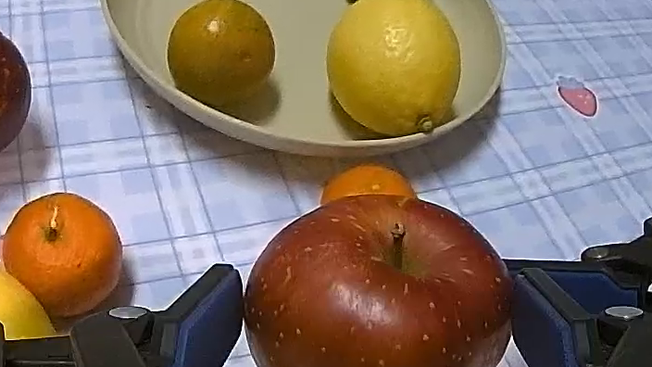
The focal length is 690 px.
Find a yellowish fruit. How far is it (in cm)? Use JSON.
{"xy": [394, 48], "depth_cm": 26.7}
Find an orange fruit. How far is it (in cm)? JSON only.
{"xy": [59, 245], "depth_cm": 19.1}
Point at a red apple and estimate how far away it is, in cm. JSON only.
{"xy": [373, 299], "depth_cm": 13.5}
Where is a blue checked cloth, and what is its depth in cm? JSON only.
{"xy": [641, 103], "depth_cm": 38.2}
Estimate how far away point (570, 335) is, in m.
0.11
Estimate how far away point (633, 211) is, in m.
0.32
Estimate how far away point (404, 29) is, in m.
0.27
